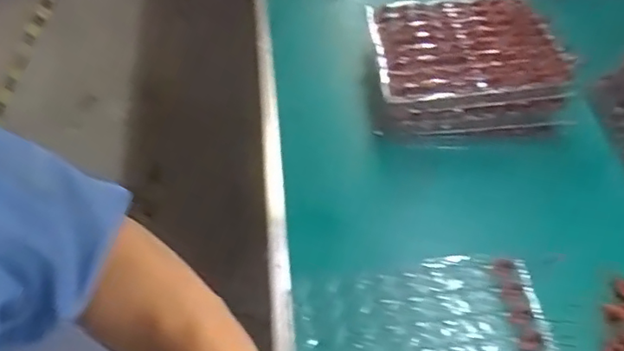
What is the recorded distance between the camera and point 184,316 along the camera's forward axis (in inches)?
13.17

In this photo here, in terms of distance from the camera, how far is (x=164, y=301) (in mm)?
342

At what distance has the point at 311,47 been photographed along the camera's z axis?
3.968 ft

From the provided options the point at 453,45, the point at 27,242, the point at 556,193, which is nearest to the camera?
the point at 27,242

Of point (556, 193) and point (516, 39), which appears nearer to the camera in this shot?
point (556, 193)

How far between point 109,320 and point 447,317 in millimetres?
396

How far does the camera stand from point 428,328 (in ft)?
2.04

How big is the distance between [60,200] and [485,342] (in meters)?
0.46

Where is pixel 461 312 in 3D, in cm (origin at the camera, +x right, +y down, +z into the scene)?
(17.5, 15.9, 63.6)

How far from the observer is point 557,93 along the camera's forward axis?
0.81 meters

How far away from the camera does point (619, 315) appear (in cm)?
61.8

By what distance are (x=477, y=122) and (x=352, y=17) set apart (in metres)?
0.37

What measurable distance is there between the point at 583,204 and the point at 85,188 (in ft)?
2.15

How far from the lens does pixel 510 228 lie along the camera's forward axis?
79.6 cm

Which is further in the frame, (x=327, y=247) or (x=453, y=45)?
(x=453, y=45)

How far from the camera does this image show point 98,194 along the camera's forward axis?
1.185ft

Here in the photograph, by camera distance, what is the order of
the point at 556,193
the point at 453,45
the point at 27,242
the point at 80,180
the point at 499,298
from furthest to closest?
the point at 453,45
the point at 556,193
the point at 499,298
the point at 80,180
the point at 27,242

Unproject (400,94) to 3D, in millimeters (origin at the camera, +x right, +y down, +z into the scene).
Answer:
(131, -116, 825)

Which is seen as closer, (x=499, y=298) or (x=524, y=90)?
(x=499, y=298)

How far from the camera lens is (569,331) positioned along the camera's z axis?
60.0 centimetres

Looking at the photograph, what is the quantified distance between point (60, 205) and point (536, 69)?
27.50 inches

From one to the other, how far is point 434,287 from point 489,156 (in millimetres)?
273

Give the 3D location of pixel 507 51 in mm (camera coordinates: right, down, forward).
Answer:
(305, -192, 864)
